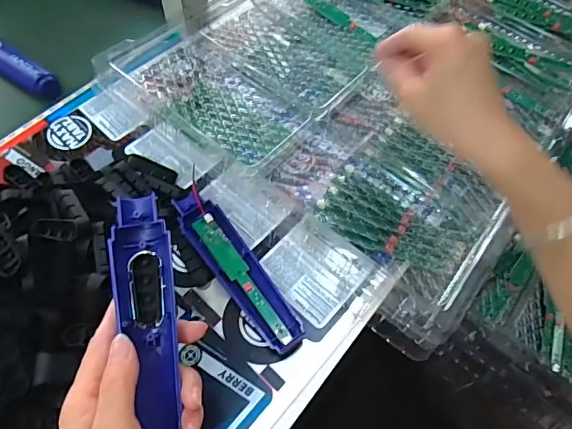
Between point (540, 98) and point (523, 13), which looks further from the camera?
point (523, 13)

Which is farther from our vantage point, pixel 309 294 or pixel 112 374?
pixel 309 294

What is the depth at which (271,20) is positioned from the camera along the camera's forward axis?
0.556 m

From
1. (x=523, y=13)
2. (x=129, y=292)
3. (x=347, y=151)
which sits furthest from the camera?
(x=523, y=13)

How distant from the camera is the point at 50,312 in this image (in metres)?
0.338

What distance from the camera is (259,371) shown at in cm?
36.1

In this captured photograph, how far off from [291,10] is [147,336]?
0.453 m

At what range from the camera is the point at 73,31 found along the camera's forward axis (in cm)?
61.7

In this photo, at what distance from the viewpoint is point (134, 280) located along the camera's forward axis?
0.308 m

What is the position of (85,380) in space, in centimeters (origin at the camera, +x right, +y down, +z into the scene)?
(-12.0, 9.9, 27.2)

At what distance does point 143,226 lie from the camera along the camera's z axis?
31.6cm

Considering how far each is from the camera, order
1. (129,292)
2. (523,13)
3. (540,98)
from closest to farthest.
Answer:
1. (129,292)
2. (540,98)
3. (523,13)

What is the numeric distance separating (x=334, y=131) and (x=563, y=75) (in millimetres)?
312

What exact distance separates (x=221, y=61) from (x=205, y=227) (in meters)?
0.217

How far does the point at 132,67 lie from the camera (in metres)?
0.485

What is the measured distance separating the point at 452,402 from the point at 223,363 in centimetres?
43.6

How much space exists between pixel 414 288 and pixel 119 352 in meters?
0.240

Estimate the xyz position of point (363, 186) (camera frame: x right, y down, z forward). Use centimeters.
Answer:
(8.0, -2.9, 43.5)

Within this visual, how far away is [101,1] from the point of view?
2.061 feet

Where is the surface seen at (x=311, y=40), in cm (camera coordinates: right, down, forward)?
(3.3, -22.1, 53.3)

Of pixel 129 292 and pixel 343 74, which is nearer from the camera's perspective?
pixel 129 292

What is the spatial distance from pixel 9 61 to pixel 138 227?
33.9 cm

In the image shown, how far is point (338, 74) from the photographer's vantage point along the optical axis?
504 millimetres
